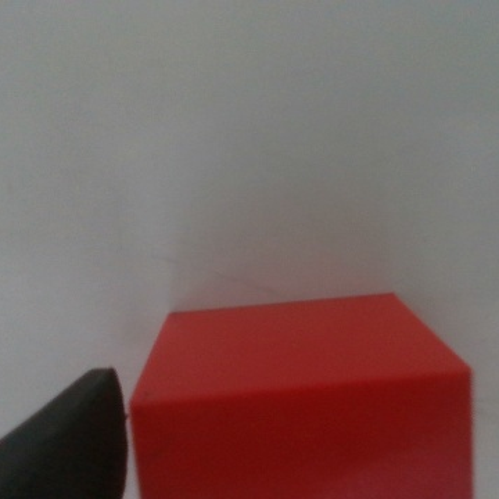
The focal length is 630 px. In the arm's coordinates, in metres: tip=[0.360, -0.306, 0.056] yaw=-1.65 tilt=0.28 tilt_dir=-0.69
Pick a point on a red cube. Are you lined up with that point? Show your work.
Red cube: at (301, 402)
Spot straight below the gripper: (322, 413)
Error right in the image: about -0.007 m
Error up in the image: about 0.010 m
Image right, in the arm's axes = (cos(yaw), sin(yaw)) = (cos(-1.65), sin(-1.65)) = (-0.079, -0.997)
Image up, in the arm's axes = (-sin(yaw), cos(yaw)) = (0.997, -0.079)
Move = error right * image right + error up * image up = -0.007 * (-0.079, -0.997) + 0.010 * (0.997, -0.079) = (0.011, 0.006) m
New position = tip + move = (0.360, -0.306) + (0.011, 0.006) = (0.371, -0.300) m
Distance to move = sqrt(0.011^2 + 0.006^2) = 0.013 m
Lined up (within 0.02 m)? 0.013 < 0.02, so yes
